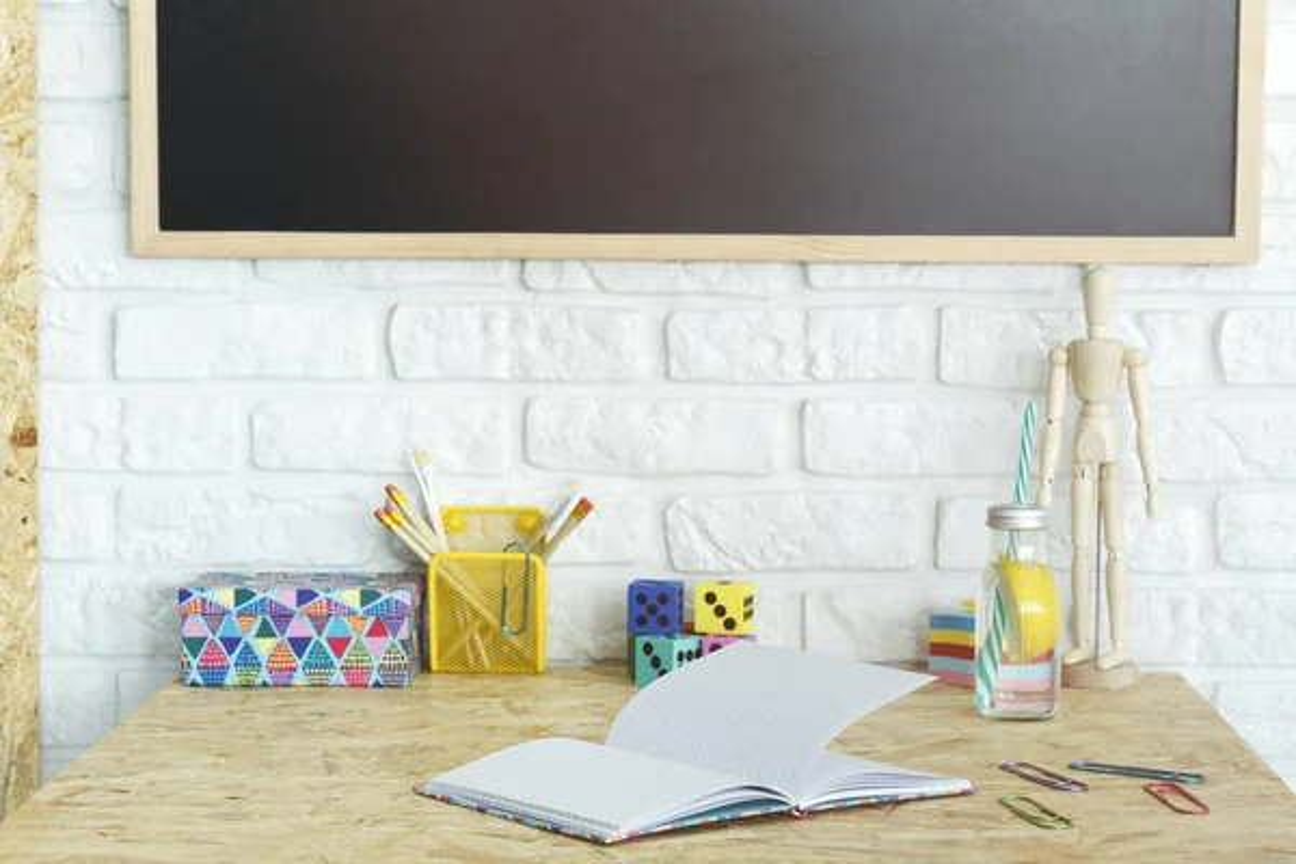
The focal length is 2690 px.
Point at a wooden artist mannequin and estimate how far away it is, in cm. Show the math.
Location: (1096, 474)
Opposite edges: (1096, 271), (1100, 685)
Size in the image = √((1100 - 1096)² + (685 - 271)²) = 414 px
Actual size ≈ 30.4 cm
Distance = focal length × actual size / size in the image = 2690 × 30.4 / 414 = 197.5 cm
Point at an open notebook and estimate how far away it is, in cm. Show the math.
Location: (703, 750)
Opposite edges: (422, 793), (927, 681)
Size in the image = √((927 - 422)² + (793 - 681)²) = 517 px
Actual size ≈ 32.4 cm
Distance = focal length × actual size / size in the image = 2690 × 32.4 / 517 = 168.6 cm
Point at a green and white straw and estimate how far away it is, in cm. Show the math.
Location: (999, 597)
Opposite edges: (981, 711), (1033, 402)
Size in the image = √((1033 - 981)² + (711 - 402)²) = 313 px
Actual size ≈ 21.6 cm
Distance = focal length × actual size / size in the image = 2690 × 21.6 / 313 = 185.6 cm
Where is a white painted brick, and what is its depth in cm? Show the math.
Location: (664, 277)
Opposite edges: (523, 275), (802, 279)
Size in the image = √((802 - 523)² + (279 - 275)²) = 279 px
Actual size ≈ 21.1 cm
Distance = focal length × actual size / size in the image = 2690 × 21.1 / 279 = 203.4 cm
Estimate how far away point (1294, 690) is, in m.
2.05
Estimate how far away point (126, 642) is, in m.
2.07
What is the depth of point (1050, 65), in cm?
200.7
